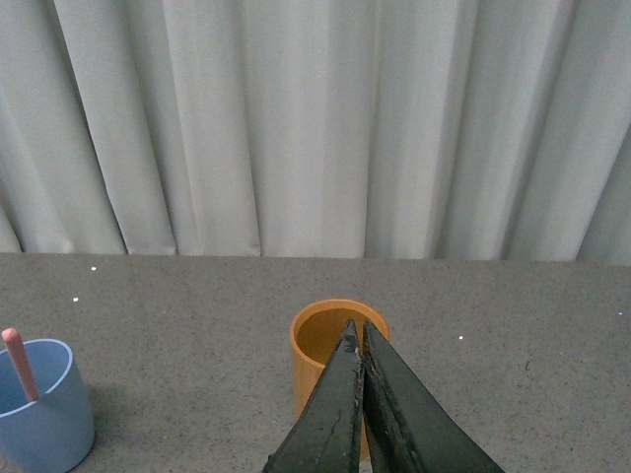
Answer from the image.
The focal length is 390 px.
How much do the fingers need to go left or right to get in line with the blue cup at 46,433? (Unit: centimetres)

left by 21.9

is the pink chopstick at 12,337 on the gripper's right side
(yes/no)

No.

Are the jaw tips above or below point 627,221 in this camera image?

Below.

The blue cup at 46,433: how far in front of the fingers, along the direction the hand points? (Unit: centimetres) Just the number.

11.2

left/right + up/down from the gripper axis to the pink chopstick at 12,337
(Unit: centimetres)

left by 19.3; down by 10.0

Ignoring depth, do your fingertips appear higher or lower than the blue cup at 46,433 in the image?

Higher.

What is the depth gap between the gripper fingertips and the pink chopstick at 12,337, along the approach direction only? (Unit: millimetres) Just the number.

99

